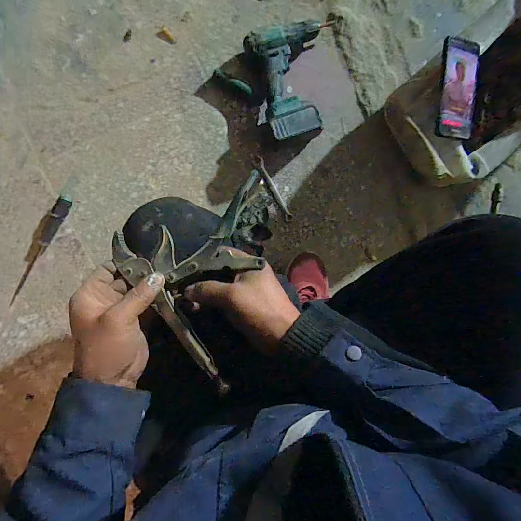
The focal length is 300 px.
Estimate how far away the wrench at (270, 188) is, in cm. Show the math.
Opposite edges: (254, 155), (288, 220)
True span across the view ≈ 16.7 cm
Span in pixels = √((288 - 254)² + (220 - 155)²) = 73 px
Distance from the camera = focal length · true span / span in pixels = 300 · 16.7 / 73 = 68.6 cm
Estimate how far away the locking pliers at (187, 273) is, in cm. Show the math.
Opposite edges: (256, 170), (220, 393)
True span across the view ≈ 26.1 cm
Span in pixels = √((256 - 220)² + (393 - 170)²) = 226 px
Distance from the camera = focal length · true span / span in pixels = 300 · 26.1 / 226 = 34.6 cm
